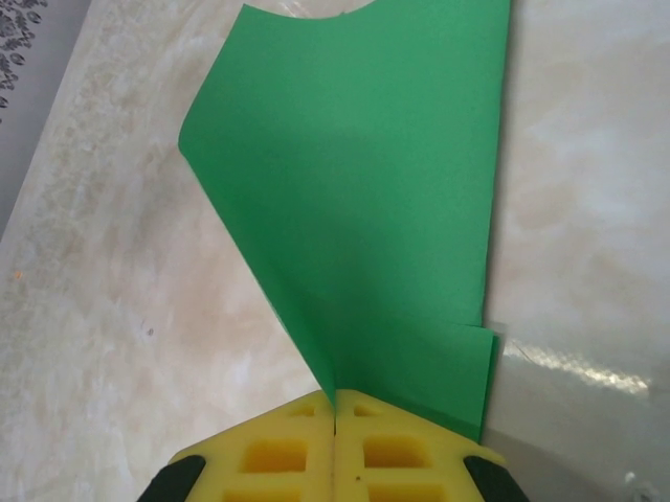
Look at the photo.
Nearer to camera: the spot at pixel (587, 420), or the spot at pixel (412, 115)?
=> The spot at pixel (587, 420)
Nearer to camera: the spot at pixel (45, 424), or the spot at pixel (286, 295)?
=> The spot at pixel (286, 295)
Nearer to camera: the spot at pixel (311, 120), or the spot at pixel (484, 89)?
=> The spot at pixel (484, 89)
How far is the spot at pixel (107, 206) from where the picture was taken? (Unit: cm)
=> 26.1 cm
Distance, the spot at pixel (286, 295) to the spot at pixel (412, 115)? (Unit: cm)
=> 6.4 cm
